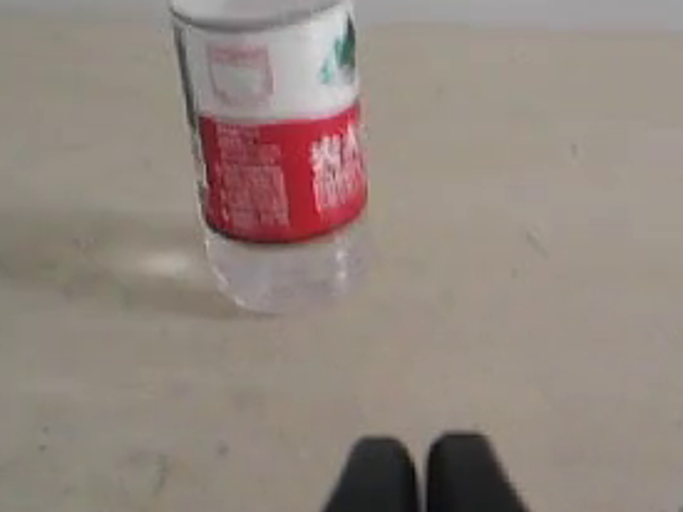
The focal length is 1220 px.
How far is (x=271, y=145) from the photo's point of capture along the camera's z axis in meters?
0.408

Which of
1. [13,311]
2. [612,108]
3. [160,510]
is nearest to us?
[160,510]

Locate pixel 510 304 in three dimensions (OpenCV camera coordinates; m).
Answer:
(0.064, 0.018, 0.458)

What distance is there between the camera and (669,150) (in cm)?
54.8

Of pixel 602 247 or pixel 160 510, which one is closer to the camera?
pixel 160 510

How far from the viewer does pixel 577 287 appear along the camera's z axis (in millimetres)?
463

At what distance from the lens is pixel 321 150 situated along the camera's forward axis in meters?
0.413

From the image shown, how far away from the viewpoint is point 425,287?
1.548ft

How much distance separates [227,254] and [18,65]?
0.295 m

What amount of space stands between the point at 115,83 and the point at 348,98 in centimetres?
27.1

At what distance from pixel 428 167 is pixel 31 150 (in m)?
0.193

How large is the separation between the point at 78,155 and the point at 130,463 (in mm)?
223

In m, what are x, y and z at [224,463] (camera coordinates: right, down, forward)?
(-0.037, 0.066, 0.401)

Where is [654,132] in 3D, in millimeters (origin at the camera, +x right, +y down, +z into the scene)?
(146, -57, 563)

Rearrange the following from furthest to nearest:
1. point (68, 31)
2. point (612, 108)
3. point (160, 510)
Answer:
point (68, 31) → point (612, 108) → point (160, 510)

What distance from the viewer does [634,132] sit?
564 millimetres

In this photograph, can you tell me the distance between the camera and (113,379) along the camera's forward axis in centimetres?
44.3

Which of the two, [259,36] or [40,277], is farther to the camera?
[40,277]

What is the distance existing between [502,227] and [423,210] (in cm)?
3.7

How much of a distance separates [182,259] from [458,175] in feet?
0.421

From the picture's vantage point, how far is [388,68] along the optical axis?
645mm

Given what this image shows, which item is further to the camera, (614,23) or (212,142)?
(614,23)

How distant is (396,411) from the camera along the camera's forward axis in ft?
1.355
